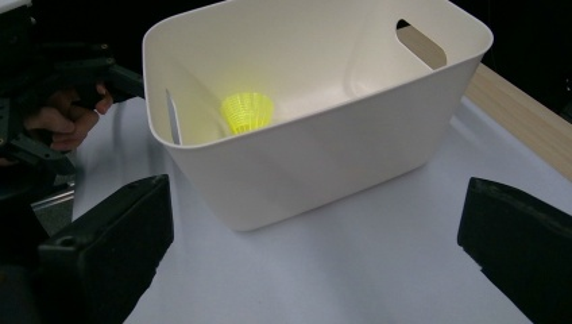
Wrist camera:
### From the camera's point of view, which is nearer: the yellow shuttlecock at (x=246, y=111) or the surface at (x=455, y=47)?
The closer one is the surface at (x=455, y=47).

### From the camera's point of view, which is nearer: the surface at (x=315, y=80) or the surface at (x=449, y=243)?
The closer one is the surface at (x=449, y=243).

### From the camera's point of view, which is nearer: the white bin at (x=351, y=162) or the surface at (x=178, y=105)?
The closer one is the white bin at (x=351, y=162).

### What's the camera depth reading for the surface at (x=399, y=162) (cm)?
Around 28.3 cm.

### Need depth of the surface at (x=482, y=280) from the camera. In cm, please.
24.9 cm, roughly.

